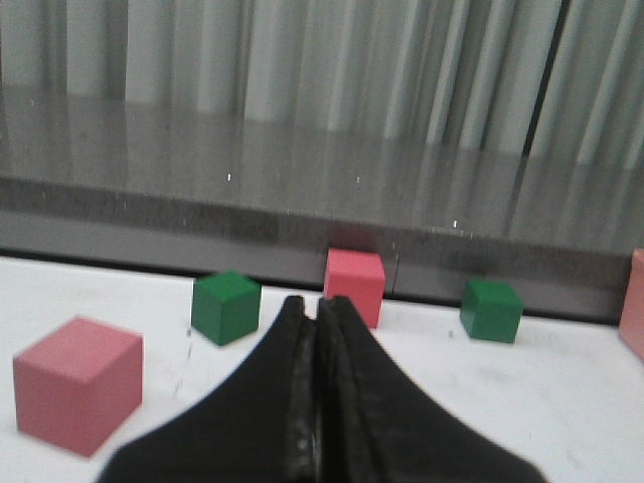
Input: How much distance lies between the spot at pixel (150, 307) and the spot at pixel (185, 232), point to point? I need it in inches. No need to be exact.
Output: 4 inches
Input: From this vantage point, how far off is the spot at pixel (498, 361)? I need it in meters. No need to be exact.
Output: Maybe 0.50 meters.
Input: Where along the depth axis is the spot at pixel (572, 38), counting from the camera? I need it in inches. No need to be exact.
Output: Estimated at 44 inches.
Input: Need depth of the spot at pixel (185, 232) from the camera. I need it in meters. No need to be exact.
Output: I'd say 0.58 meters.
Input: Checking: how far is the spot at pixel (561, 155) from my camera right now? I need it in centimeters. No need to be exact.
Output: The depth is 122 centimeters.
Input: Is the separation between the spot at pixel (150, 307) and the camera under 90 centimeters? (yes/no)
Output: yes
